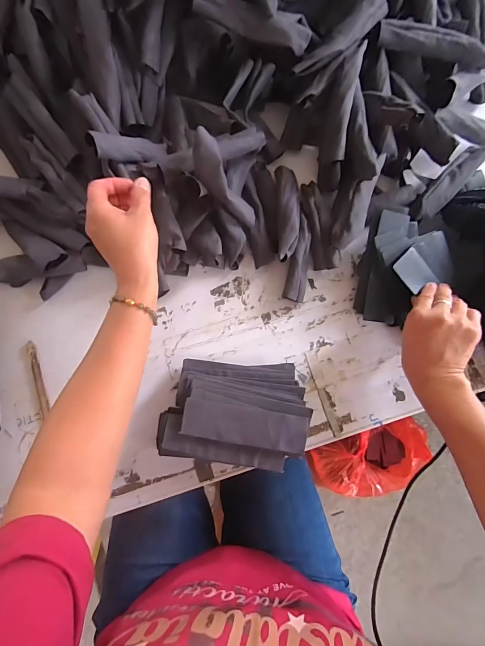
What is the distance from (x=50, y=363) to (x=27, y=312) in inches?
3.26

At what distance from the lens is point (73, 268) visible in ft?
1.615

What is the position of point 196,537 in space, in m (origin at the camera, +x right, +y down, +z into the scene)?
(-0.074, 0.343, 0.523)

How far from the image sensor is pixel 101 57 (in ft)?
1.540

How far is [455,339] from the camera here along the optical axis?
0.384 meters

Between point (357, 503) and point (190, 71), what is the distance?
123.7cm

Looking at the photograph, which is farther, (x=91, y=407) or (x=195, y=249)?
(x=195, y=249)

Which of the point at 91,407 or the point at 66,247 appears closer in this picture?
the point at 91,407

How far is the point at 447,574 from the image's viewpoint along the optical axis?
102.3cm

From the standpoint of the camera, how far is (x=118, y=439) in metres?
0.327

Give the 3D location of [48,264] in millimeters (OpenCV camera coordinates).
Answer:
(-268, -79, 468)

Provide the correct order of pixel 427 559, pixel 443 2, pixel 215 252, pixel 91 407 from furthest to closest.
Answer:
pixel 427 559 → pixel 443 2 → pixel 215 252 → pixel 91 407

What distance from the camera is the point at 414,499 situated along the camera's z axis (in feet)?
3.655

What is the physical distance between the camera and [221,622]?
257 mm

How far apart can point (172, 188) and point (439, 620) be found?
1395 millimetres

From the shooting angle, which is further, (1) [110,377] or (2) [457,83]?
(2) [457,83]

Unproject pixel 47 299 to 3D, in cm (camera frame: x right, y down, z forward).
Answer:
(-28.4, -3.3, 49.2)

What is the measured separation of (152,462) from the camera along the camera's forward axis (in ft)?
1.508

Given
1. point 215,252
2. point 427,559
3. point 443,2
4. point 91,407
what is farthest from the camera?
point 427,559

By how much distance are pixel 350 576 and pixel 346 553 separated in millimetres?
71

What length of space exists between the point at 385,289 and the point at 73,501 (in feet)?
1.447

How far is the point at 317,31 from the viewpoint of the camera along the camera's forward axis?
0.513 m

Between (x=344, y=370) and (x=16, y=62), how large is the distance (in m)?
0.640
